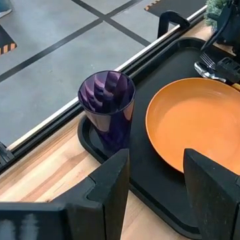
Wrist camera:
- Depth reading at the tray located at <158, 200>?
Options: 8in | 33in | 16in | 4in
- 16in
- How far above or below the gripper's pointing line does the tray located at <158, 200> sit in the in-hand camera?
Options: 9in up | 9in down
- 9in down
